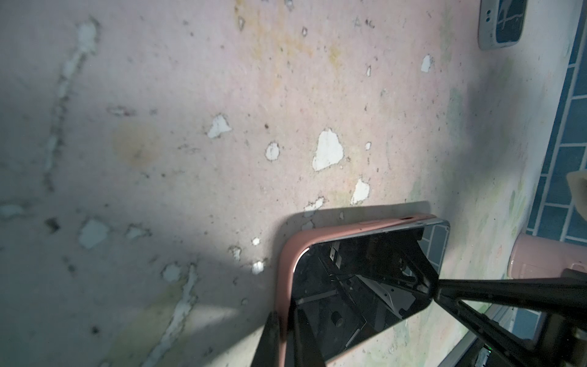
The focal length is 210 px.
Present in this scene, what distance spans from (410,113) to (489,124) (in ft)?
0.521

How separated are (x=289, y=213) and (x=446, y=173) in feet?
0.546

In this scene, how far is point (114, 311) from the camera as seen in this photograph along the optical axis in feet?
0.213

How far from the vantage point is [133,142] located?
60 millimetres

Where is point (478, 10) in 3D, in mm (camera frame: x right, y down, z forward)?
(149, -137, 160)

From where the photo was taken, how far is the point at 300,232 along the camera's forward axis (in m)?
0.100

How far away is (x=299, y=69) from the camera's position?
86mm

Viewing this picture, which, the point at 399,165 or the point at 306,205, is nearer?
the point at 306,205

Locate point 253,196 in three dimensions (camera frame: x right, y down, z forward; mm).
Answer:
(-13, -1, 84)

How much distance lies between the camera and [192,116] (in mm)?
68

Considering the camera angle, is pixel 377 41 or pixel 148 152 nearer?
pixel 148 152

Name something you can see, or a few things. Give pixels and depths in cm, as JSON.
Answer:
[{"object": "salmon-pink soft phone case", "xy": [288, 250], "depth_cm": 9.4}]

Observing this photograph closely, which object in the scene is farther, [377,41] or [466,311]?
[466,311]

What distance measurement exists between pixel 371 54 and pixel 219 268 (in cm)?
12.2

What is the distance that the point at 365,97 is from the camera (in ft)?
0.360

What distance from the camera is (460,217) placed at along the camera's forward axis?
0.220m

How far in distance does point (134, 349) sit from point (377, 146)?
0.142 metres

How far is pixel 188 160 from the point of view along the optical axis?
0.069 metres
